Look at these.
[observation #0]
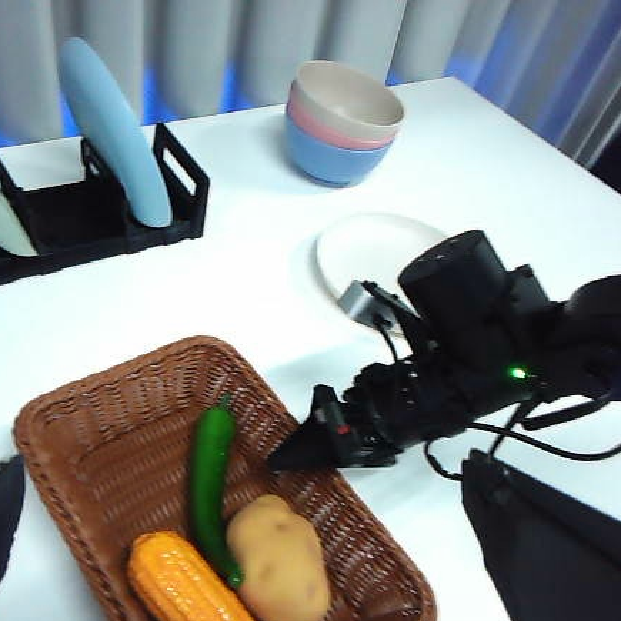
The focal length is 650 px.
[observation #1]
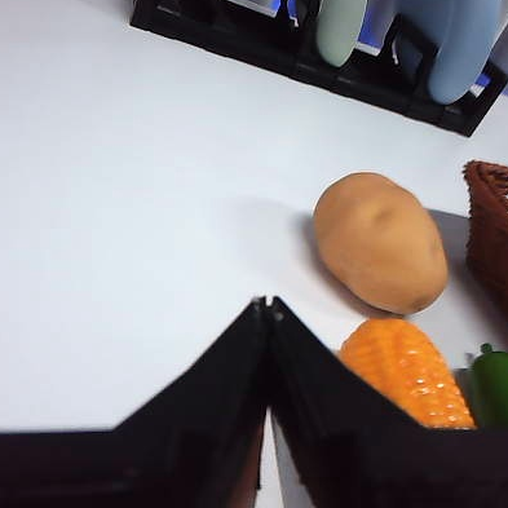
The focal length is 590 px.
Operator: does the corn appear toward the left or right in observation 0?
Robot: Left.
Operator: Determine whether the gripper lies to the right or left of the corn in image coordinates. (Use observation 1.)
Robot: Left.
